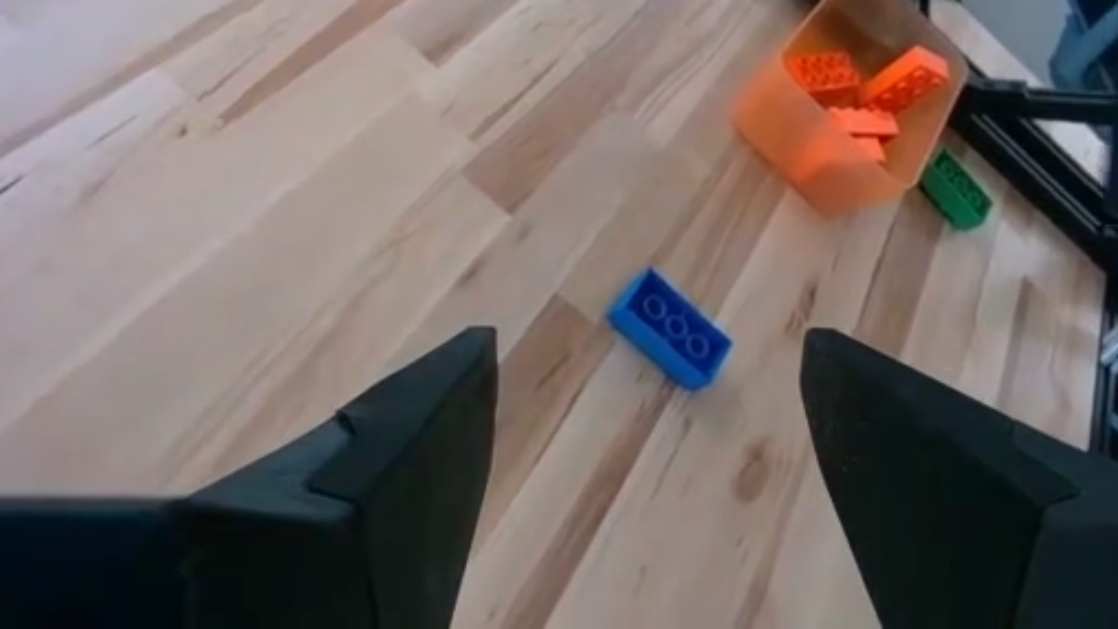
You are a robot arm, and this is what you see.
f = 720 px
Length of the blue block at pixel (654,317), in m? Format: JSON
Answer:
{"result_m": 0.070}
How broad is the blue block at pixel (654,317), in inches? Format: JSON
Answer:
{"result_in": 1.5}
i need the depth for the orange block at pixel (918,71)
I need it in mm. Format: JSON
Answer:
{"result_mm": 540}
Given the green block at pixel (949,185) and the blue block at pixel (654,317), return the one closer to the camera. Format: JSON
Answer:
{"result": "blue block"}
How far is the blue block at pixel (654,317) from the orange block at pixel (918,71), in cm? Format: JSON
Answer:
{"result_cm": 31.2}
